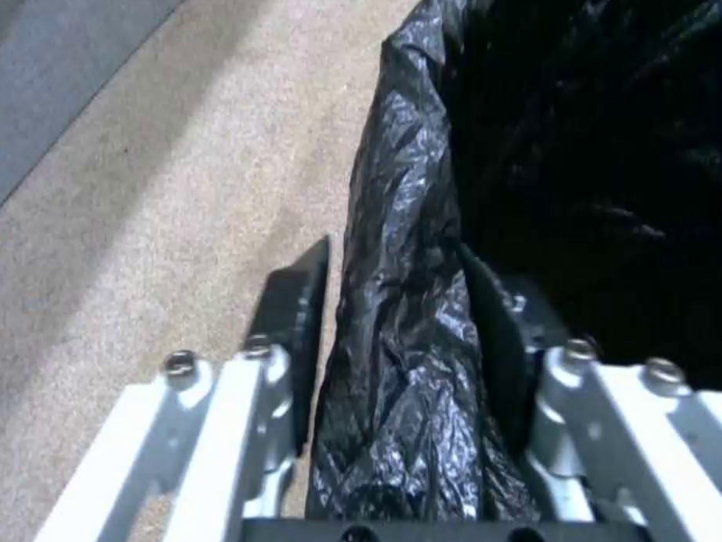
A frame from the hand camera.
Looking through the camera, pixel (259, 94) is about 44.1 cm away.
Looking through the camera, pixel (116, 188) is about 39.8 cm away.
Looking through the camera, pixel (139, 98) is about 42.9 cm away.
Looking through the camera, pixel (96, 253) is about 37.7 cm away.
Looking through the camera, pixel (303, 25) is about 47.4 cm away.
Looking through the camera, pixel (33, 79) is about 34.6 cm away.
